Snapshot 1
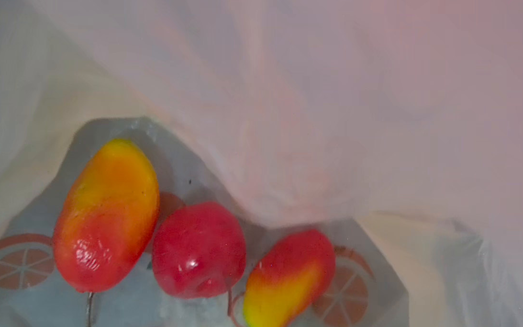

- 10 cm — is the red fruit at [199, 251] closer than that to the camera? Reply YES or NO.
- NO
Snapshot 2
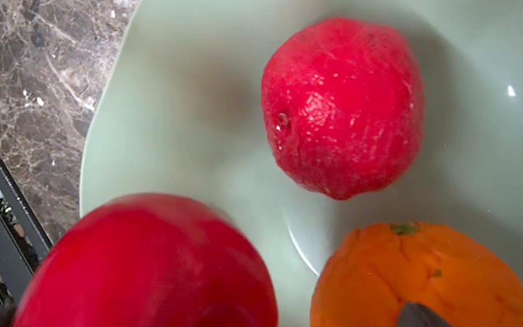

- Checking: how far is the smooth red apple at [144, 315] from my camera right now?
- 6.8 cm.
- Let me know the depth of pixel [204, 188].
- Roughly 17.0 cm.
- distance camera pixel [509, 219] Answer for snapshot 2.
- Around 17.2 cm.
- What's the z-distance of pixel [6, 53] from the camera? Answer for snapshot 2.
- Around 20.5 cm.
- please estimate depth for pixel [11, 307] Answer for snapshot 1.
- Close to 19.9 cm.
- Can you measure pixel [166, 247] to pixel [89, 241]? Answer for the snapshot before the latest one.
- Estimated: 4.5 cm.
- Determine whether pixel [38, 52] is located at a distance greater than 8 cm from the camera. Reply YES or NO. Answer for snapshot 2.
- YES
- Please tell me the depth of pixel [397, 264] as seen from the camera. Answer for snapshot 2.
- Pixel [397, 264] sits about 12.4 cm away.
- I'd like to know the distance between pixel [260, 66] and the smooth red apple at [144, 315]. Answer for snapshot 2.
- 10.3 cm
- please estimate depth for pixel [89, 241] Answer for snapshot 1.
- 20.0 cm from the camera.
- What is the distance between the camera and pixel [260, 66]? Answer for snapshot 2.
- Depth: 15.1 cm.
